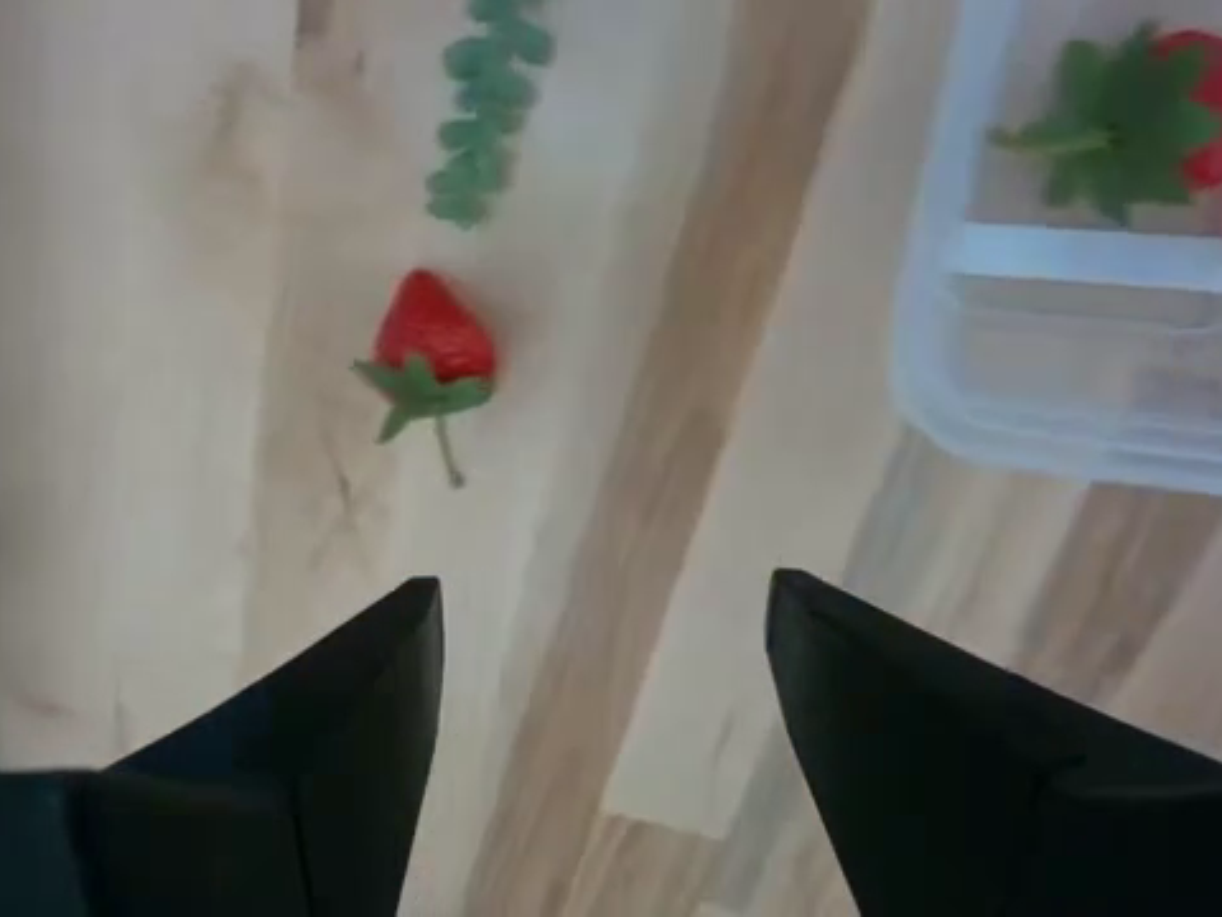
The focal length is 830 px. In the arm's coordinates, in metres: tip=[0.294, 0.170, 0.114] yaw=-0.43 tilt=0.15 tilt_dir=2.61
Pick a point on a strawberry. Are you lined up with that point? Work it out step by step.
Strawberry: at (1164, 92)
Where the gripper would land: (632, 391)
Error right in the image ≈ 0.102 m
Error up in the image ≈ 0.070 m
Image right, in the arm's axes = (cos(yaw), sin(yaw)) = (cos(-0.43), sin(-0.43)) = (0.909, -0.417)
Image up, in the arm's axes = (-sin(yaw), cos(yaw)) = (0.417, 0.909)
Move = error right · image right + error up · image up = 0.102 · (0.909, -0.417) + 0.070 · (0.417, 0.909) = (0.122, 0.021) m
Goal = tip + move = (0.294, 0.170) + (0.122, 0.021) = (0.416, 0.191) m
Distance to move = √(0.122² + 0.021²) = 0.124 m
Lined up (within 0.02 m)? 0.124 ≥ 0.02, so no
